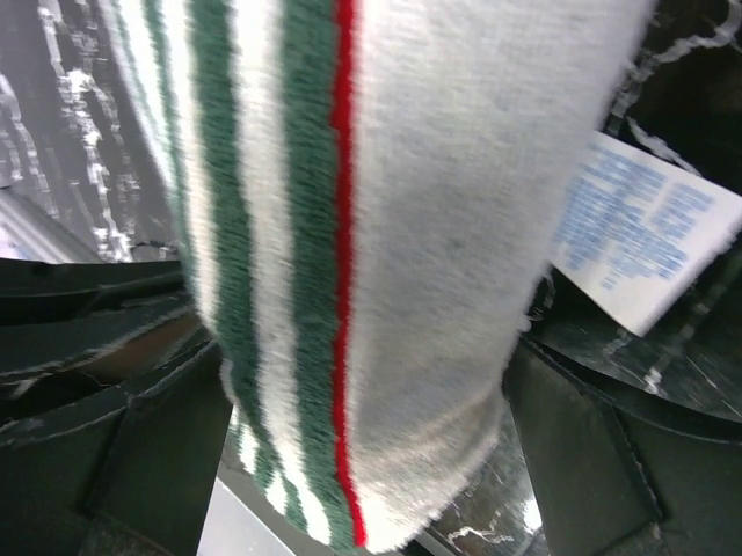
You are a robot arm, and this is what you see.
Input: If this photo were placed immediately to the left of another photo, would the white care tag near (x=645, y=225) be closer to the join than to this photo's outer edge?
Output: yes
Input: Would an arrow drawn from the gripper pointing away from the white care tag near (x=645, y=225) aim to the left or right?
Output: left
